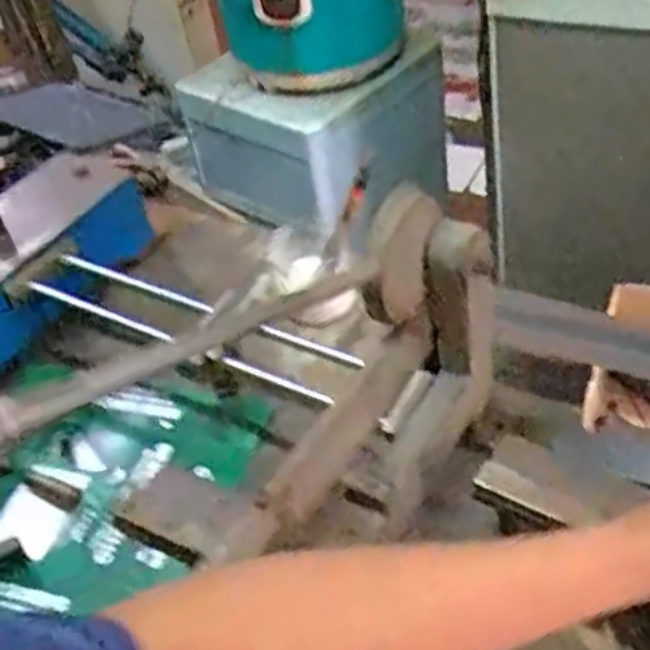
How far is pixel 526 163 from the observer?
3.407 ft

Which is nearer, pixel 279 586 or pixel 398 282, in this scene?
pixel 279 586

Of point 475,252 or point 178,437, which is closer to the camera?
point 475,252

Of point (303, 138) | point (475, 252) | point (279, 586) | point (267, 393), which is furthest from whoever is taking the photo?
point (303, 138)

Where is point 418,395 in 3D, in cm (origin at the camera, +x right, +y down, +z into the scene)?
(8.3, 6.2, 77.2)

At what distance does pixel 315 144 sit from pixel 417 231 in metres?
0.59

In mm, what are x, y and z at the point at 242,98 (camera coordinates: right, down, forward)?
(-116, -318, 1212)

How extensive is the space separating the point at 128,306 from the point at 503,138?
479mm

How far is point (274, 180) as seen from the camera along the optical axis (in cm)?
135.8

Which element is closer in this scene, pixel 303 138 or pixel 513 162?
pixel 513 162

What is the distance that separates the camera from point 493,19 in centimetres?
89.4

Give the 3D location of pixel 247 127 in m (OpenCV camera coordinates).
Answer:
(-0.112, -0.286, 1.255)

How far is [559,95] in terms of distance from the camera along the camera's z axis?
0.95 metres

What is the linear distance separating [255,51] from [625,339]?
65.5cm

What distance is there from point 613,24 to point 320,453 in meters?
0.53

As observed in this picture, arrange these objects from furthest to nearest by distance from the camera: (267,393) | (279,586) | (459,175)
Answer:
(459,175), (267,393), (279,586)

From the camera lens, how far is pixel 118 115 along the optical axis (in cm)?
132.4

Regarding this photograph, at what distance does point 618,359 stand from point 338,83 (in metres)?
0.58

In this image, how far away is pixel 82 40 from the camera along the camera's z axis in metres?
2.72

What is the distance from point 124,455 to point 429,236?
1.379ft

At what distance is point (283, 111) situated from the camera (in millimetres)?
1213

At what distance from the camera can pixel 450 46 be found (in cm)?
242.6

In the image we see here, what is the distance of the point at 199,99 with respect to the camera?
3.939 ft
